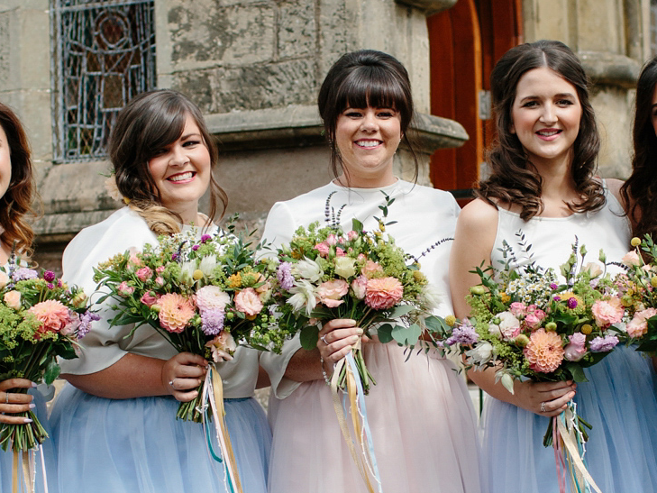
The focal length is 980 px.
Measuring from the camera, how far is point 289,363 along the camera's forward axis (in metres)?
3.02

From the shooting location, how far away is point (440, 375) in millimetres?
3068

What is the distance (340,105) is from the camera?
3.10m

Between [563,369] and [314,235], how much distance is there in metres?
0.78

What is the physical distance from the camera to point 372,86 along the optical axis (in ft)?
10.0

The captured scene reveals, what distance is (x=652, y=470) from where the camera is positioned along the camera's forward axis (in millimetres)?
2936

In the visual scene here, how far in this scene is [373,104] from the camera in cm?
307

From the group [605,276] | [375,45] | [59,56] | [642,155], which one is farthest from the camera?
[59,56]

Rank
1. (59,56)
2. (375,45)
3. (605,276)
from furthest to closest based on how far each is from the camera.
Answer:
(59,56) > (375,45) > (605,276)

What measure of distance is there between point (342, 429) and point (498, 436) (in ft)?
1.89

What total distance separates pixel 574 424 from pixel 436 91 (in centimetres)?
486

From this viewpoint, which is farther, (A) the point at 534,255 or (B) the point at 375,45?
(B) the point at 375,45

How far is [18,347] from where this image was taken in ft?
8.81

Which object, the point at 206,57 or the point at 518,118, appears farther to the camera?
the point at 206,57

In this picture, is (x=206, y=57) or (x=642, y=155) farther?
(x=206, y=57)

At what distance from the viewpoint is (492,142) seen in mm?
3283

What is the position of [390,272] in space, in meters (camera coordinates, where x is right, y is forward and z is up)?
(0.17, 2.60, -0.07)

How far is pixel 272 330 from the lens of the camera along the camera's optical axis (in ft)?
8.83

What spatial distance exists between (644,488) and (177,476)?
1.39m

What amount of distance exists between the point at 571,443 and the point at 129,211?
1516mm

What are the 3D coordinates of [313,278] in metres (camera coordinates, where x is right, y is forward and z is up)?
(-0.04, 2.60, -0.08)

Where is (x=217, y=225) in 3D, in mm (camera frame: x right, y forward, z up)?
(-383, 3408, 72)

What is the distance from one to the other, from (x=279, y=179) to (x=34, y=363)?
212 centimetres
